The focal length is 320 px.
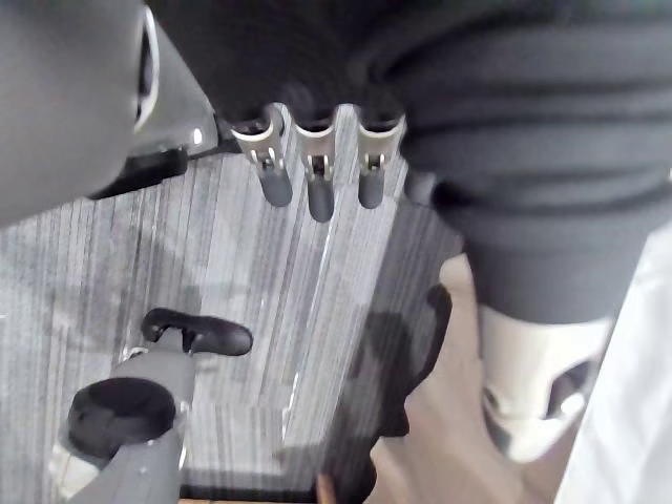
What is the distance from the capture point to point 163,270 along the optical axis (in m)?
0.584

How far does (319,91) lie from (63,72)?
0.492 feet

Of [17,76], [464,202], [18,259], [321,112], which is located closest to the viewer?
[464,202]

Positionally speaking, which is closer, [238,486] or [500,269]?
[500,269]

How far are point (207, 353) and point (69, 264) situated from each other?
0.282m

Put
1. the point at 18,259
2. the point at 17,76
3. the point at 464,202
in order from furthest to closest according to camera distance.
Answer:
the point at 18,259 → the point at 17,76 → the point at 464,202

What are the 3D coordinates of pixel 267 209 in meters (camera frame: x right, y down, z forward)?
(-0.146, -0.099, 0.600)

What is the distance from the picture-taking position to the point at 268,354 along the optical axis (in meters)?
0.634

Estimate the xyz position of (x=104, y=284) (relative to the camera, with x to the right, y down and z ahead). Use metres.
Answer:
(-0.430, 0.040, 0.571)

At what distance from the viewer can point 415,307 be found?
66.6 cm

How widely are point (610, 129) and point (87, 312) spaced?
2.403 ft

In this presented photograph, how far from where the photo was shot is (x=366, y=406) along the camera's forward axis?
2.205 feet

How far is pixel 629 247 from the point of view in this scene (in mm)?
60

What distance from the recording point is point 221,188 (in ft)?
1.911

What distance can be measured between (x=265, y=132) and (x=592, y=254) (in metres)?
0.104

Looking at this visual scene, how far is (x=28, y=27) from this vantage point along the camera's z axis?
123mm

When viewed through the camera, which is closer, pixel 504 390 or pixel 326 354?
pixel 504 390

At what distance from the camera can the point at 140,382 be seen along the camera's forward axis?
316 millimetres

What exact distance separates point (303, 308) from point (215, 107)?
1.837 feet

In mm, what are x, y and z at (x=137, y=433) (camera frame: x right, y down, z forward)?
(-181, 149, 277)

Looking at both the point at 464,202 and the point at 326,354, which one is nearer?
the point at 464,202

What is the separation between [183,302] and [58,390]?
0.879ft

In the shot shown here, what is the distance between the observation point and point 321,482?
66.8cm
